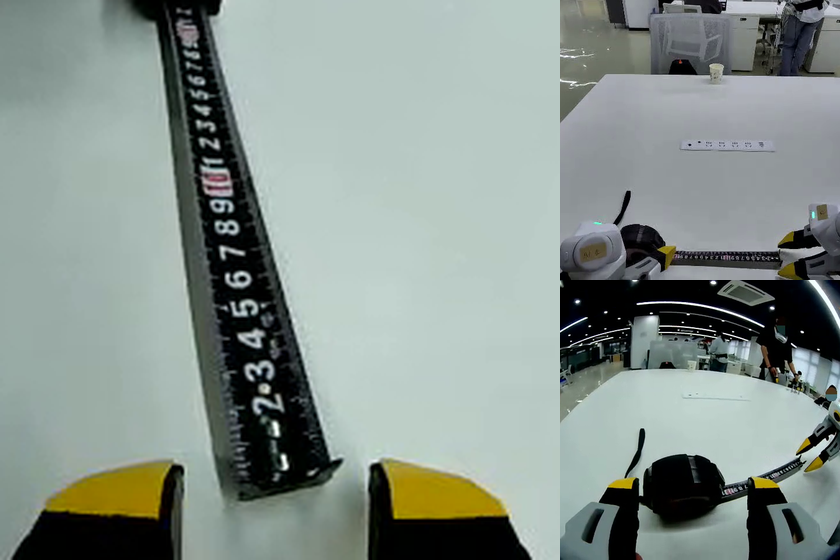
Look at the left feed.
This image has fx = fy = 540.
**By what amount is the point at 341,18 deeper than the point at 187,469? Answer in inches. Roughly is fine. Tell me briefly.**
5 inches more distance.

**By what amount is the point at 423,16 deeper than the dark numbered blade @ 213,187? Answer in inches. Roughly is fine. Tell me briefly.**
4 inches more distance.

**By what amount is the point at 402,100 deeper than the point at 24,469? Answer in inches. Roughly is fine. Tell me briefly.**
4 inches more distance.

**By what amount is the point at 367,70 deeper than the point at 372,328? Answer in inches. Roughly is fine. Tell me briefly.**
3 inches more distance.

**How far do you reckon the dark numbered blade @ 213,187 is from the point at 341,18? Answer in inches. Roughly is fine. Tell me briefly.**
Around 6 inches, point to point.

